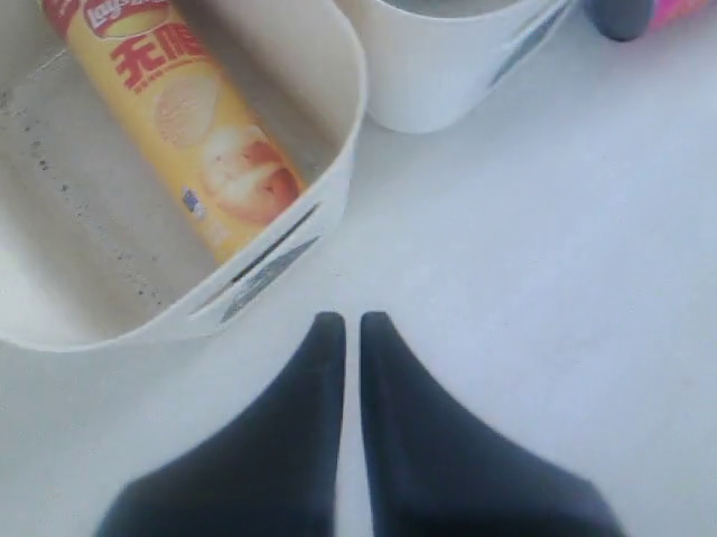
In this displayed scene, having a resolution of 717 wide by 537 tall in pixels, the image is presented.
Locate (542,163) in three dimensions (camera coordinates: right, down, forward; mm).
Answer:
(120, -52, 358)

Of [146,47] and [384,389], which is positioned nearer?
[384,389]

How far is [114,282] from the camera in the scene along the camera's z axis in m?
0.344

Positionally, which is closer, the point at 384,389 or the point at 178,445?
the point at 384,389

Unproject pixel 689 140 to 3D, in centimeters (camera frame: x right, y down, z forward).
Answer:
(21.4, -6.6, 35.7)

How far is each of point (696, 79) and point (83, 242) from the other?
16.18 inches

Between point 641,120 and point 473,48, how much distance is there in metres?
0.183

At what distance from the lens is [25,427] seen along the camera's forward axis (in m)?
0.330

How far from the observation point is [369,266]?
0.345 m

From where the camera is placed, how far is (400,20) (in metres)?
0.226

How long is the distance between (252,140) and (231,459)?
23.4 centimetres

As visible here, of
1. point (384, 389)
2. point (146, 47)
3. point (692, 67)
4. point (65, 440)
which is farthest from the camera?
point (692, 67)

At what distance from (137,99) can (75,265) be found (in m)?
0.114

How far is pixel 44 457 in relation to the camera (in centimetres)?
32.5

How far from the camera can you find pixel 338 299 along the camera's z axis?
0.340m

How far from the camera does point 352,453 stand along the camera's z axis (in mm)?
322

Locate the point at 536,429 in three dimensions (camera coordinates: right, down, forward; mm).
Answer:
(103, 106, 318)

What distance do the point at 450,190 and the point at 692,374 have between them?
17.6 cm

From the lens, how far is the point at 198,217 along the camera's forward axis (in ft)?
0.918

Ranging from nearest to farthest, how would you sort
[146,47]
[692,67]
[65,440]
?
[146,47], [65,440], [692,67]

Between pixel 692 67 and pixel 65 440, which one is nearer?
pixel 65 440

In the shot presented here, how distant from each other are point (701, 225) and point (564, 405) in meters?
0.142

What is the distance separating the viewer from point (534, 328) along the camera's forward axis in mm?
331
